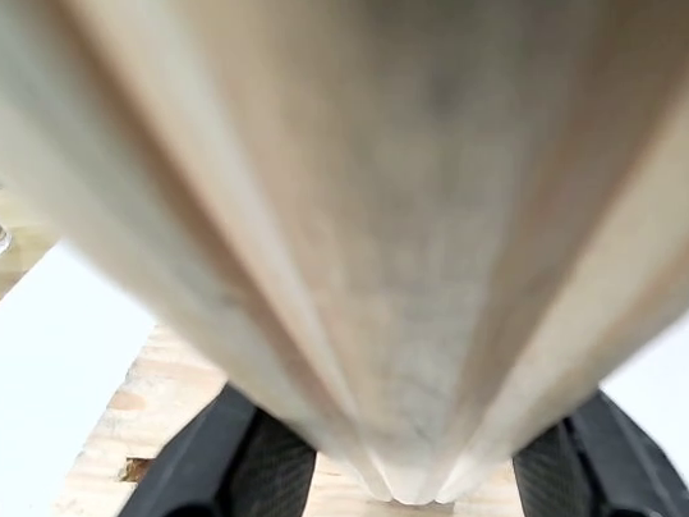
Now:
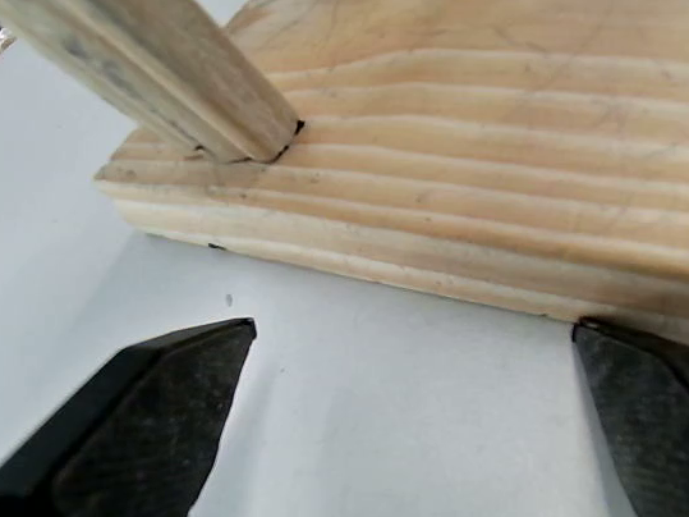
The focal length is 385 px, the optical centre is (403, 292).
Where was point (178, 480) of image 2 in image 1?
on the gripper
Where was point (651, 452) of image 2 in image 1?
on the gripper
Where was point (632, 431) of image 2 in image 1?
on the gripper
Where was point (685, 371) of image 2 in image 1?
on the gripper
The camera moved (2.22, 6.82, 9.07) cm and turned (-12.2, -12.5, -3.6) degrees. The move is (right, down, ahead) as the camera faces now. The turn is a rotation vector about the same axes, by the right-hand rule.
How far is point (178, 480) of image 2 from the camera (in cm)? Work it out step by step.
Match in image 1: it moves with the camera, so can't triangulate
Depth ≈ 6.9 cm
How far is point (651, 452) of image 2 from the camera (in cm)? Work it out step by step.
Match in image 1: it moves with the camera, so can't triangulate
Depth ≈ 6.6 cm
